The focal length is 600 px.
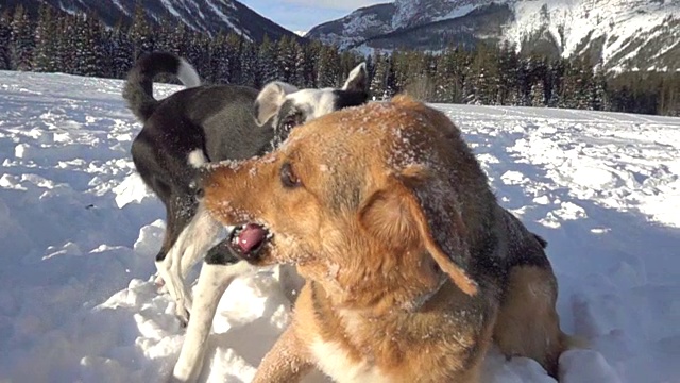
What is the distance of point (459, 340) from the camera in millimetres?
2646

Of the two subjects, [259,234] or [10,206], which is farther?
[10,206]

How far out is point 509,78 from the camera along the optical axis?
217 ft

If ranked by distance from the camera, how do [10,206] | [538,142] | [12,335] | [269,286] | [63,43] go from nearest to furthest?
[12,335], [269,286], [10,206], [538,142], [63,43]

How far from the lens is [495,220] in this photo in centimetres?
295

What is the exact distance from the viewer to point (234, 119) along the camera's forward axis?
4395 mm

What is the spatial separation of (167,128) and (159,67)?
99 cm

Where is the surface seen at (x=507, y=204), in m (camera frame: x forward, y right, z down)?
(6.87, 1.93, 0.15)

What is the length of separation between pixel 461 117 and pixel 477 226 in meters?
18.4

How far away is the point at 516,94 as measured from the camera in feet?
212

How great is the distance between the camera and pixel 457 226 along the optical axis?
228 centimetres

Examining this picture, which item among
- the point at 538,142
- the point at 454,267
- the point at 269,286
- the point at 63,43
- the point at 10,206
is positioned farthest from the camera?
the point at 63,43

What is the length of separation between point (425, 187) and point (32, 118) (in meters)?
11.2

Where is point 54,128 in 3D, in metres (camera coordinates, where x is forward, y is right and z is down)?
(10.48, -5.02, -1.11)

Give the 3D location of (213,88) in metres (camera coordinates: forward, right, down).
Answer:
(4.61, -0.98, -0.79)

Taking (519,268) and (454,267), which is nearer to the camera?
(454,267)

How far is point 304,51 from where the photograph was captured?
6862 centimetres

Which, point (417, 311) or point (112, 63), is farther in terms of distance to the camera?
point (112, 63)

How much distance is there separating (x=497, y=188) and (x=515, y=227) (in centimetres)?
432

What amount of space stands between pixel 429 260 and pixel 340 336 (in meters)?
0.64

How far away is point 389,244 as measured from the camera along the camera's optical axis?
234 centimetres

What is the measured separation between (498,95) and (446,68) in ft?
22.6

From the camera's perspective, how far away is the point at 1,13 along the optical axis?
68.1 meters
